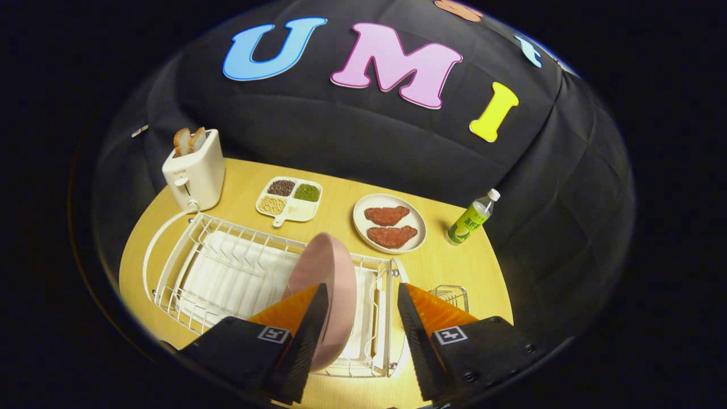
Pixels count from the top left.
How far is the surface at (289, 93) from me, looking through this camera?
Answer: 38.0 centimetres
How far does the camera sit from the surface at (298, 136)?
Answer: 49.5 centimetres
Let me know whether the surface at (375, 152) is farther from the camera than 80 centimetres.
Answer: Nope
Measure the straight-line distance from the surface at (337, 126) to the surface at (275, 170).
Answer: 24.6 centimetres
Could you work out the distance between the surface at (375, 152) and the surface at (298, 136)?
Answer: 25.3 centimetres
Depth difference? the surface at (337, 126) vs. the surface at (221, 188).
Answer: 11.2 centimetres
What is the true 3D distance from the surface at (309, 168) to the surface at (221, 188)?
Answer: 30.5 centimetres
